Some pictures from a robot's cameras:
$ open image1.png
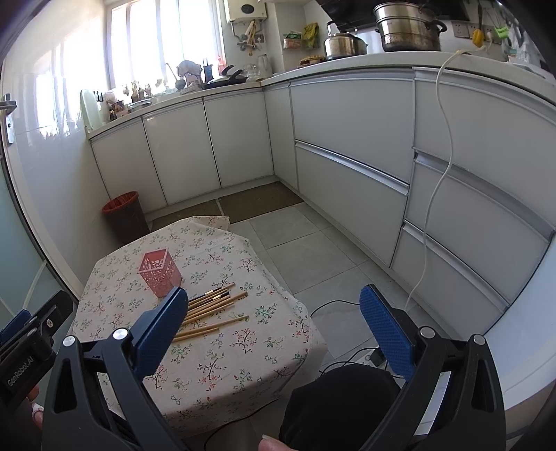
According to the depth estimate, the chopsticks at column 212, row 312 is 439 mm from the camera.
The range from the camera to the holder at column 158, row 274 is 442 mm.
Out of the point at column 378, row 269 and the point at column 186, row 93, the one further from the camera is the point at column 186, row 93.
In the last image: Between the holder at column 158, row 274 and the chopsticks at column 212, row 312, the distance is 155 mm.
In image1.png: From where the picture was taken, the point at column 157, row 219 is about 1386 mm away.
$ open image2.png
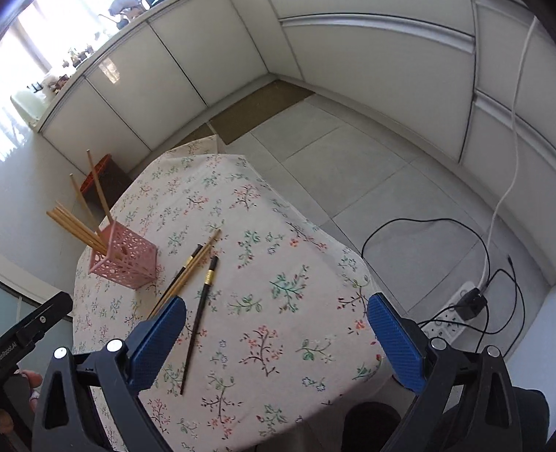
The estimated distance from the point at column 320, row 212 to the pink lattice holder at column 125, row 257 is 475 mm.
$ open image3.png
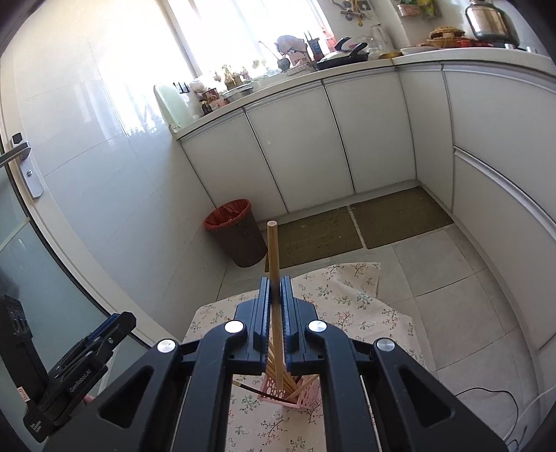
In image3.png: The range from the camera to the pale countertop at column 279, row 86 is 870 mm.
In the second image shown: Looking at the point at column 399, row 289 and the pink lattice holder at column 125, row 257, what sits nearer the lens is the pink lattice holder at column 125, row 257.
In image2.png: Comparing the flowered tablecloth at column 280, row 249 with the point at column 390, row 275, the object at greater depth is the point at column 390, row 275.
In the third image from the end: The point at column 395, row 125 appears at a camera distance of 475 mm.
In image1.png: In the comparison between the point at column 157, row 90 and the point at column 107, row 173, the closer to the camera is the point at column 107, row 173.
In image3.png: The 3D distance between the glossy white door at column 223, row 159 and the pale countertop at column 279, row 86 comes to 489 mm.
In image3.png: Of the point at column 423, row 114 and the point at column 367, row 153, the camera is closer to the point at column 423, row 114.
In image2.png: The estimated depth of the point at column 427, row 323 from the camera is 353 mm.
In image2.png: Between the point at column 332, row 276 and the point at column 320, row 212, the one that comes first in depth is the point at column 332, row 276.
